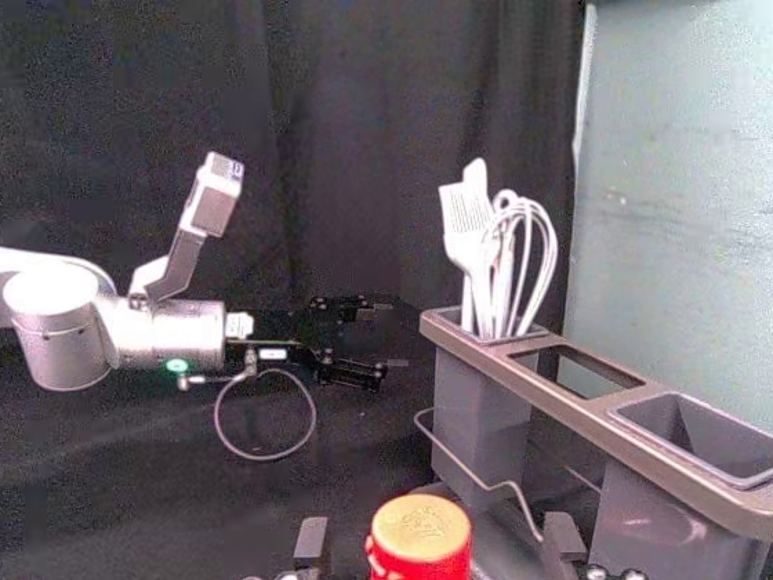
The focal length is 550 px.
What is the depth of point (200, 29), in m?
0.707
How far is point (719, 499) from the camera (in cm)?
19.2
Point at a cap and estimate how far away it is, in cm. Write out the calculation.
Position in the image: (420, 535)
Edge pixels: (367, 555), (469, 560)
Size in the image = √((469 - 367)² + (560 - 555)²) = 102 px
Physical size ≈ 2.9 cm
Depth = focal length × physical size / size in the image = 550 × 2.9 / 102 = 15.6 cm
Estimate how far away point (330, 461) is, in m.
0.482
